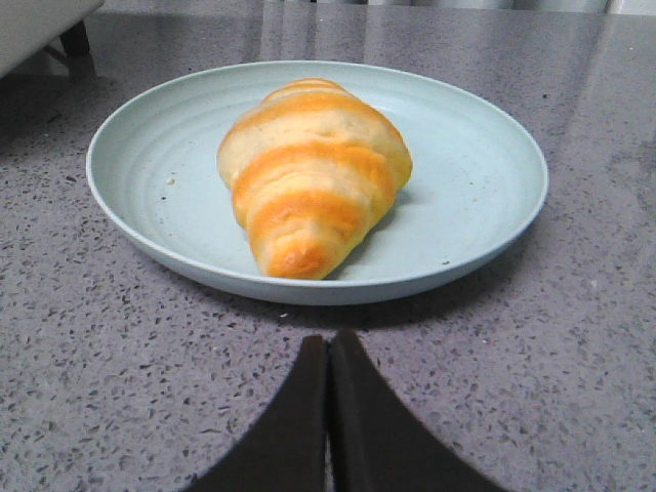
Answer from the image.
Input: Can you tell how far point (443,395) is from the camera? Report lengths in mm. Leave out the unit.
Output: 164
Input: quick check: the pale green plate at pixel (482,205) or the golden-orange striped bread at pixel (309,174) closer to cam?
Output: golden-orange striped bread
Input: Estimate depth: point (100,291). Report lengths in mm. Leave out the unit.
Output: 194
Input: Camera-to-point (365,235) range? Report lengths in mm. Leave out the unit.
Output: 208
